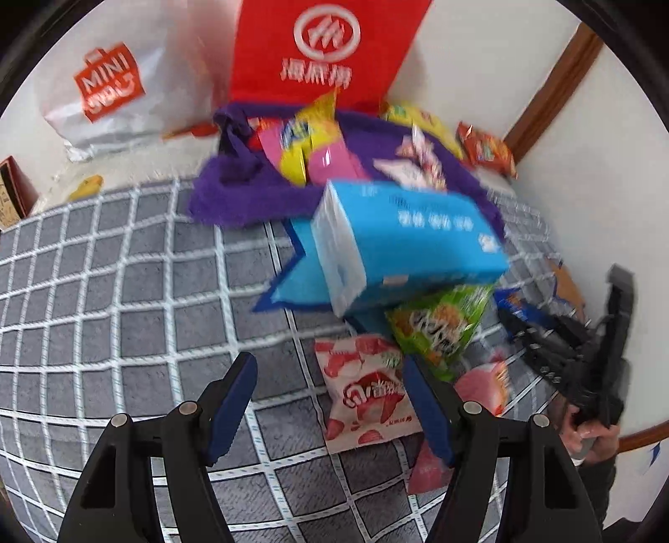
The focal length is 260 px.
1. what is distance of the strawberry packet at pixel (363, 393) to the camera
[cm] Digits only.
14
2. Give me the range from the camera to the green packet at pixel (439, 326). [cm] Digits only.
17
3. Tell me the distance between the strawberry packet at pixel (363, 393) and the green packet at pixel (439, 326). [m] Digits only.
0.07
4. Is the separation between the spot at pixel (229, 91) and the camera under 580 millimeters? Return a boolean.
true
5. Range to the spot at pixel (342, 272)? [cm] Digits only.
17
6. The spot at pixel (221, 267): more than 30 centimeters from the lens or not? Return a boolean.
false
